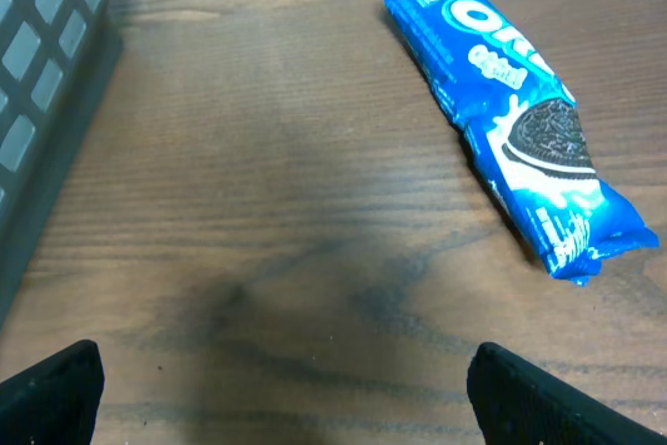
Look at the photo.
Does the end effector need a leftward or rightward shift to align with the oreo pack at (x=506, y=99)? right
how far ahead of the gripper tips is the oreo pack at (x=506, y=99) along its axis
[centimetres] 13.0 cm
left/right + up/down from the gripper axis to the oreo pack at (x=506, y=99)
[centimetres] right 10.9 cm; up 3.8 cm
